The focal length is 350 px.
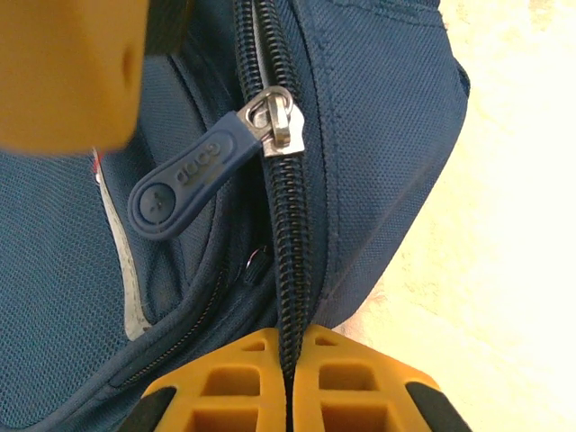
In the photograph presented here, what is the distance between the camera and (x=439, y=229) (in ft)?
0.553

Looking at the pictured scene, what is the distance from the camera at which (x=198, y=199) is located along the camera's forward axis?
8.0 cm

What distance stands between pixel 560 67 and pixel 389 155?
14.0 centimetres

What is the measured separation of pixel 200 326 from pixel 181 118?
6.5cm

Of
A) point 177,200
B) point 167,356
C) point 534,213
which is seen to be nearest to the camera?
point 177,200

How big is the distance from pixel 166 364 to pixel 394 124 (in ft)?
0.319

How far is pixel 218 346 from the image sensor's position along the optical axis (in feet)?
0.337

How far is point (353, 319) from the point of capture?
173 millimetres

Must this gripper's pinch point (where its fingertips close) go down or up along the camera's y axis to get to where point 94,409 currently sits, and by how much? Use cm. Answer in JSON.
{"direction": "down", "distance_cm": 3.1}

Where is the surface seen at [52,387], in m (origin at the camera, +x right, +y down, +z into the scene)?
(-0.078, 0.059, 0.117)

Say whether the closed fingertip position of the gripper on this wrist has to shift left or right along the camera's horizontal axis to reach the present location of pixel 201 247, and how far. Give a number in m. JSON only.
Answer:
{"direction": "left", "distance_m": 0.024}

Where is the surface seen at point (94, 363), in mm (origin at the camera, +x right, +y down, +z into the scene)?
(-61, 48, 112)

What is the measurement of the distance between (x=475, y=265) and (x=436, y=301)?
0.024 metres

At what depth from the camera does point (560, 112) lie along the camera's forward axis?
6.37 inches

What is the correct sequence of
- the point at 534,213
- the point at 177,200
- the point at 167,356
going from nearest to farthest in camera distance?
1. the point at 177,200
2. the point at 167,356
3. the point at 534,213

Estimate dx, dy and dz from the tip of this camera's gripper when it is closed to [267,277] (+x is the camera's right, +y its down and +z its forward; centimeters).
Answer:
(-0.6, -1.6, 0.7)

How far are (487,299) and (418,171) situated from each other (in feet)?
0.303

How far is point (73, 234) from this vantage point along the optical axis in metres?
0.126

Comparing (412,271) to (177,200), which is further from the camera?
(412,271)

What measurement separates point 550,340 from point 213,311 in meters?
0.139

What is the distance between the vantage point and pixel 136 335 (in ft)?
0.346

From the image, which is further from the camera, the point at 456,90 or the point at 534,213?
the point at 534,213

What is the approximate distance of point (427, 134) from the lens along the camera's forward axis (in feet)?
0.324

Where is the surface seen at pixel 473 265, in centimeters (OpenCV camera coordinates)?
(8.7, 2.4, 16.0)

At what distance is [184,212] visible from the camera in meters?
0.081

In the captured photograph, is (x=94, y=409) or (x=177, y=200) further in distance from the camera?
(x=94, y=409)

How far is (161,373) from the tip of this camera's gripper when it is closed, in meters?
0.045
